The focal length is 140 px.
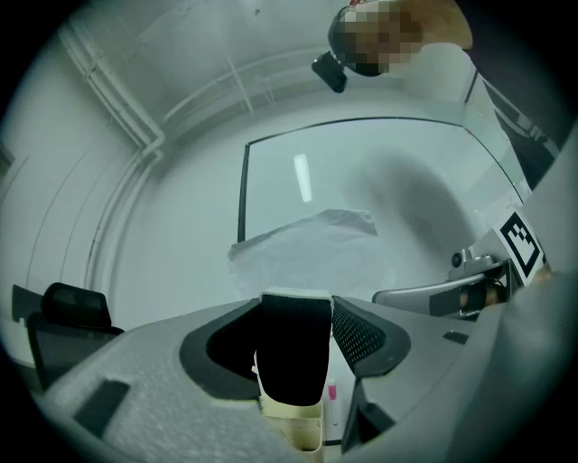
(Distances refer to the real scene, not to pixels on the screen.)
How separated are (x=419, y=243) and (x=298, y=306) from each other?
28.1cm

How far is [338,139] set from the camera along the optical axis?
37.4cm

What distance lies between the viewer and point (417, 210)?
23.9 centimetres

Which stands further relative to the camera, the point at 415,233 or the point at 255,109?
the point at 255,109

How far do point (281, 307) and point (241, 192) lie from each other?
34.7cm

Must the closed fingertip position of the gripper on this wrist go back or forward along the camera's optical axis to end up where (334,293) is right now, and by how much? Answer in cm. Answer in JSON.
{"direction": "forward", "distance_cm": 10.0}

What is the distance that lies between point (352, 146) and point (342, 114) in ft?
3.77

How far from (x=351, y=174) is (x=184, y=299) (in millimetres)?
995

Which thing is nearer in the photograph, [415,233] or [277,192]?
[415,233]

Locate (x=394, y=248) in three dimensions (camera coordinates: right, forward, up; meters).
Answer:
(0.194, 0.225, -0.032)

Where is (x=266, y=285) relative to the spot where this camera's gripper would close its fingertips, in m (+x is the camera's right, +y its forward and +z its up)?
(-0.056, 0.133, -0.047)

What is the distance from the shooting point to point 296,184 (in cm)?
33.2

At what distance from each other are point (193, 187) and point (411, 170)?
56.42 inches

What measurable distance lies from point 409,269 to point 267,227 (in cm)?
29.9

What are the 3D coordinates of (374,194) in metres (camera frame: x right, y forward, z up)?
(0.184, 0.276, 0.082)

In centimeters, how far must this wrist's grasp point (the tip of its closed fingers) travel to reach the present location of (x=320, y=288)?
12.4

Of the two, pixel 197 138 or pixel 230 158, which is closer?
pixel 230 158

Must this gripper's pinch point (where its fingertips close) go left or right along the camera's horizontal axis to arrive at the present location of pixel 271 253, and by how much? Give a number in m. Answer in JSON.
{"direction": "left", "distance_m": 0.048}

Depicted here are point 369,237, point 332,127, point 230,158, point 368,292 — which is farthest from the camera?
point 230,158

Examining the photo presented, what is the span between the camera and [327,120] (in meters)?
1.02

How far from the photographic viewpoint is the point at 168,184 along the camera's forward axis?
1.25 meters

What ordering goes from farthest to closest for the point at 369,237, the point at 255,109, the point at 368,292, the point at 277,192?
1. the point at 255,109
2. the point at 277,192
3. the point at 369,237
4. the point at 368,292

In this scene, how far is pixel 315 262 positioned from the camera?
23.3cm

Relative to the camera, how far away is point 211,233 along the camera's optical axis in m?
0.77

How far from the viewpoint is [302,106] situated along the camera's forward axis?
1261 millimetres

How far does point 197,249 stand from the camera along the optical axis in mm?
751

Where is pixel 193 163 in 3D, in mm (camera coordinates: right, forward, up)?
(-1117, 1256, 773)
